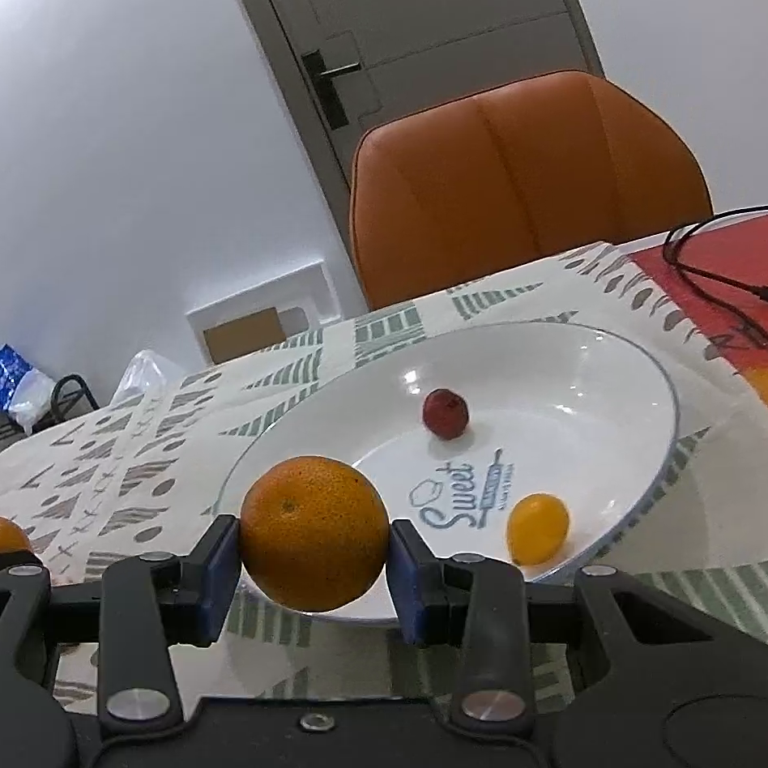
Between the small orange @ x=315, y=522 and the small yellow fruit @ x=540, y=518, which one is actually bigger?
small orange
Someone wants to drag the small orange @ x=315, y=522 to the small yellow fruit @ x=540, y=518. Do they drag it right or left in the picture?
right
Look at the white plate @ x=572, y=411. Is the small orange @ x=315, y=522 farther from the camera than that, or closer?
closer
With respect to the small orange @ x=315, y=522, where is the small yellow fruit @ x=540, y=518 in depth from the camera: closer or farther?
farther
For the white plate @ x=572, y=411, the stationary target, which direction must the small orange @ x=315, y=522 be moved horizontally in the image?
right
